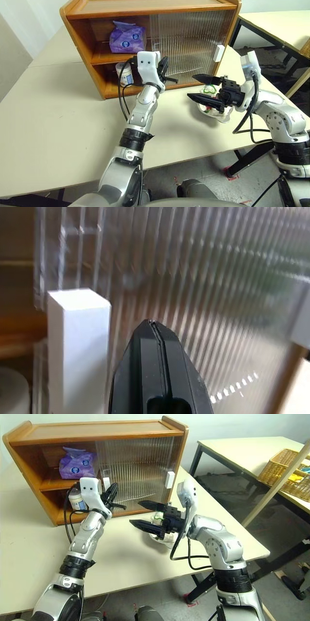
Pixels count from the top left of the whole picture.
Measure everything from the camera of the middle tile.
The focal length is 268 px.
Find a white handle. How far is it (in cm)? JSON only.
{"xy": [78, 354], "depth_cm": 8.7}
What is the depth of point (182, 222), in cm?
14.0
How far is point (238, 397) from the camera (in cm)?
24.3
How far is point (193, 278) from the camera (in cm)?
16.0
